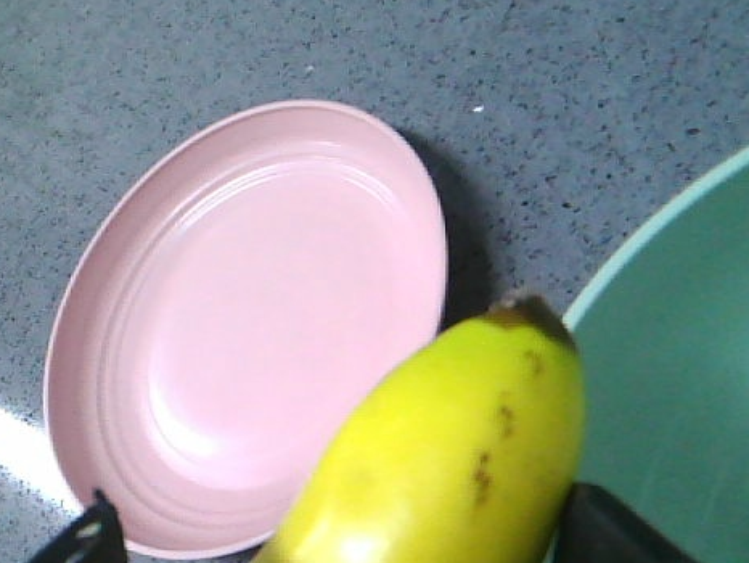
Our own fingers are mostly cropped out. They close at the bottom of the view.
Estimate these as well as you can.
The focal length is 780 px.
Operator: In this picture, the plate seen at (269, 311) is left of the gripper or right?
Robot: Left, I think.
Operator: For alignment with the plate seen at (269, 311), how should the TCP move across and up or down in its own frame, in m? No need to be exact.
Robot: You'd move 0.02 meters to the left and 0.04 meters down.
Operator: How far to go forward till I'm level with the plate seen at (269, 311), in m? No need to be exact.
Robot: Estimated 0.23 meters.
